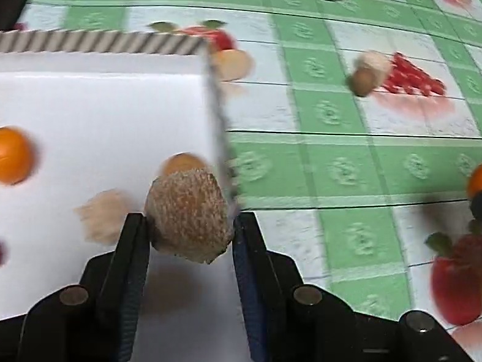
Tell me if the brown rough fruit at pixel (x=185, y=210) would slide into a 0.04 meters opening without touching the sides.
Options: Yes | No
Yes
